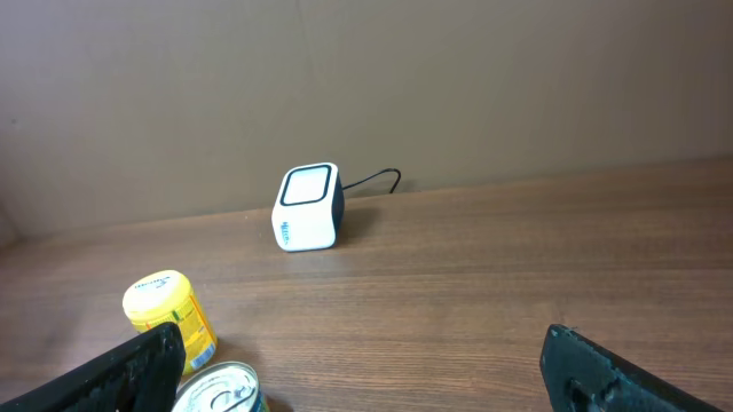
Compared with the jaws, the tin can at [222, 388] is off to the left.
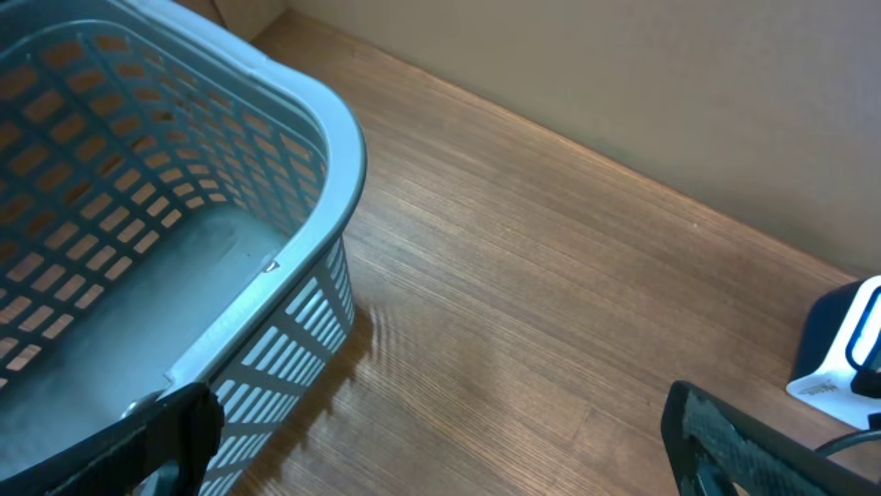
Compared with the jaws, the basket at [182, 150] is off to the left.
